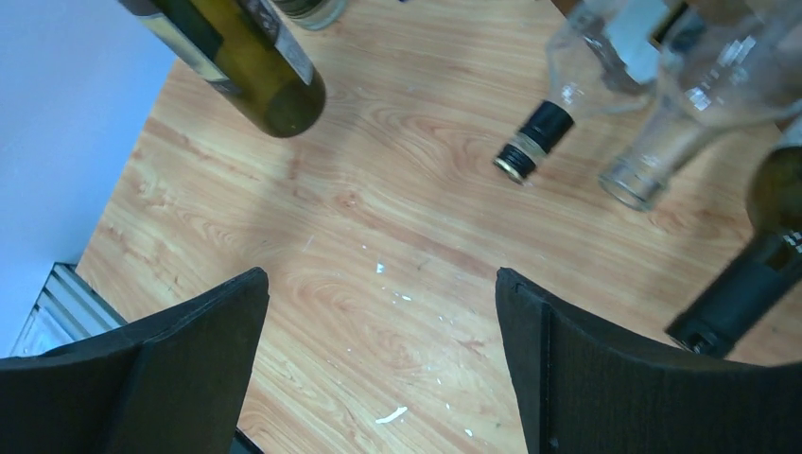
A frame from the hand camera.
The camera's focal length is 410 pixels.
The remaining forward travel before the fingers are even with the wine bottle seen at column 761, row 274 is 3.5 centimeters.
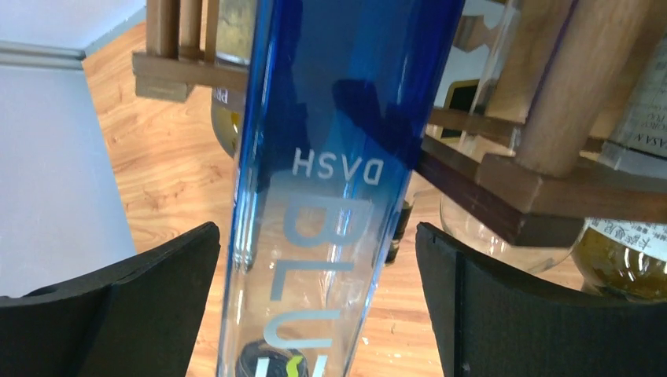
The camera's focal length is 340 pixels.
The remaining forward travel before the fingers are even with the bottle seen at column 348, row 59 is 0.7 centimeters.
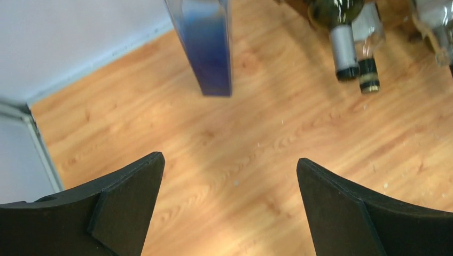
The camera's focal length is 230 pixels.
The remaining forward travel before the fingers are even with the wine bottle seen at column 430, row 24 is 25.1 centimeters.
